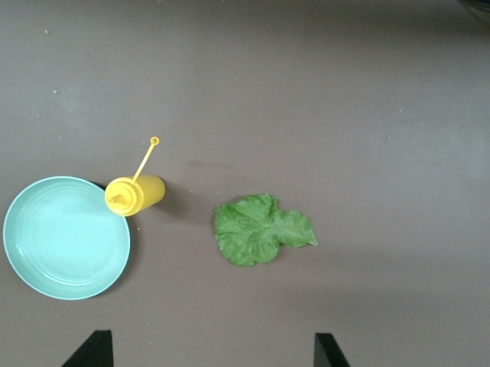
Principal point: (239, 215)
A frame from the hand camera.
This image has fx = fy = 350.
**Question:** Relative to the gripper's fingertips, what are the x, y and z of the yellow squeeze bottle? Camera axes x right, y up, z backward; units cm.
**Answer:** (-11.8, 8.3, -23.8)

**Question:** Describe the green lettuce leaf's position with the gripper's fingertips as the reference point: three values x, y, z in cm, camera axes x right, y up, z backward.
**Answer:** (3.1, 4.1, -39.2)

